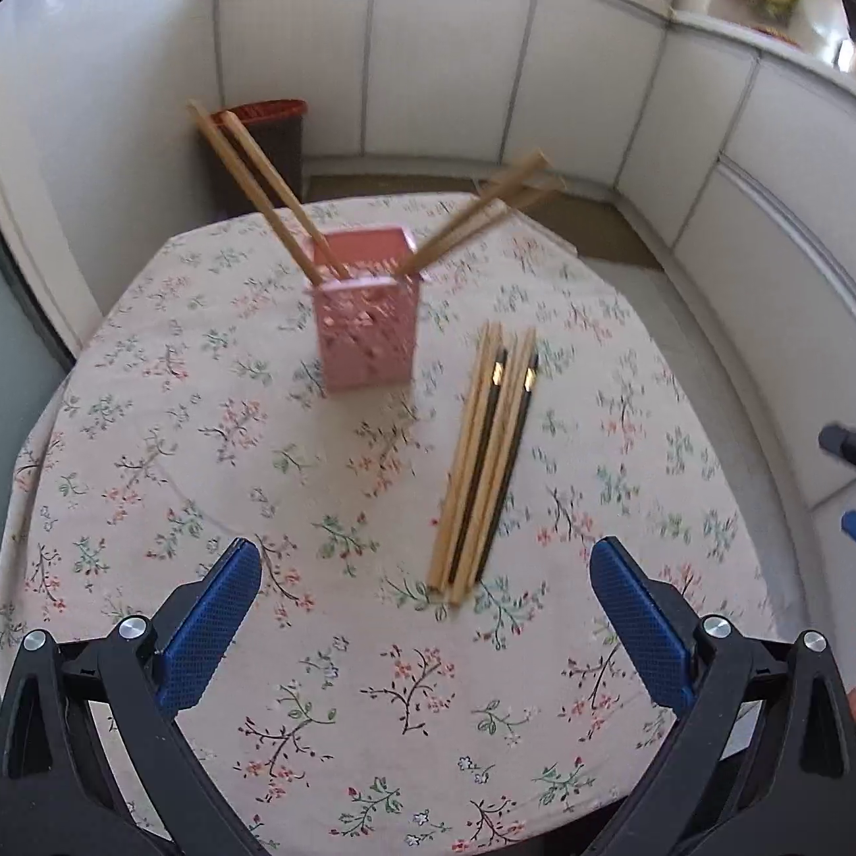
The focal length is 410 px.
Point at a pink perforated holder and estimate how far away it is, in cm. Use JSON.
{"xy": [367, 313], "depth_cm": 25.0}
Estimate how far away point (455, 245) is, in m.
0.203
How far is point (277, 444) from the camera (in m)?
0.276
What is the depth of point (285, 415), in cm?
29.0
